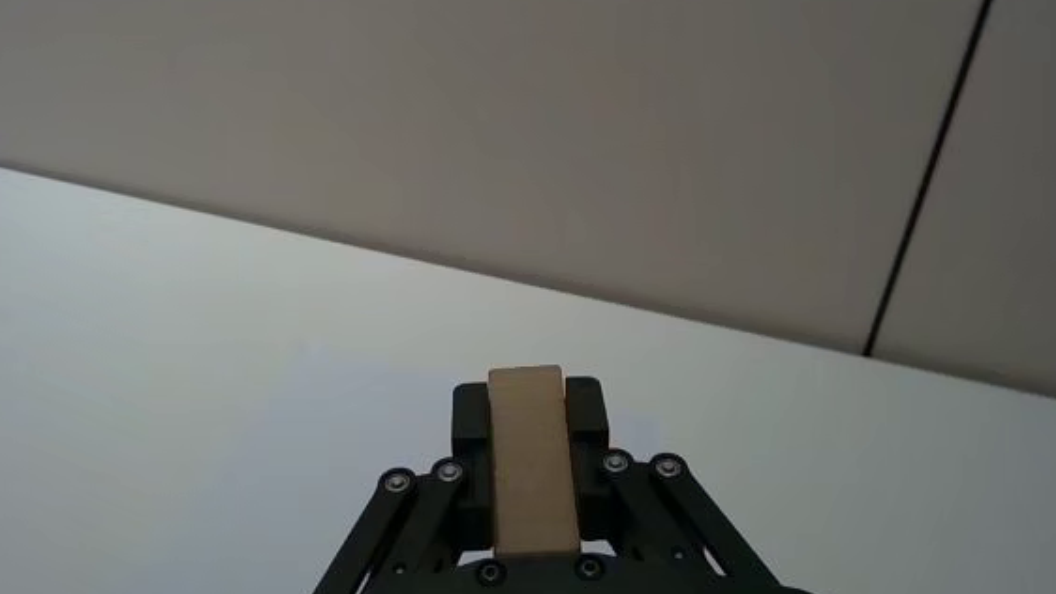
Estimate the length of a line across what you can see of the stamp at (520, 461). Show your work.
Physical span ≈ 1.6 cm
Edge pixels: (493, 463), (570, 458)
Span in the image = sqrt((570 - 493)^2 + (463 - 458)^2) = 77 px
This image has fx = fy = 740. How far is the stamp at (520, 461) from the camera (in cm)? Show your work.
Depth = focal length * physical span / span in the image = 740 * 1.6 / 77 = 15.4 cm
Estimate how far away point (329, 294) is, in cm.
47.6
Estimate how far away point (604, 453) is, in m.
0.151
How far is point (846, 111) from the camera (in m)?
0.367
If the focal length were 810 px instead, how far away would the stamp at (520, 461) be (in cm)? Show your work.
Depth = focal length * physical span / span in the image = 810 * 1.6 / 77 = 16.8 cm
